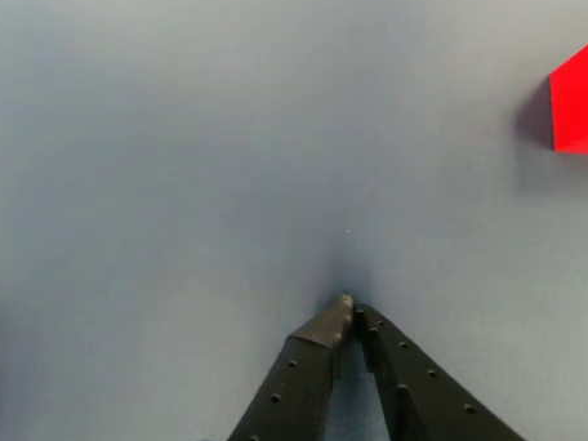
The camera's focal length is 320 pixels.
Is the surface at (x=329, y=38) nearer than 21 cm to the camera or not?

yep

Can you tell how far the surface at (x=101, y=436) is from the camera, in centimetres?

14.2 cm

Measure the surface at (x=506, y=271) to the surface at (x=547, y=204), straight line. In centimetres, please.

3.2 cm

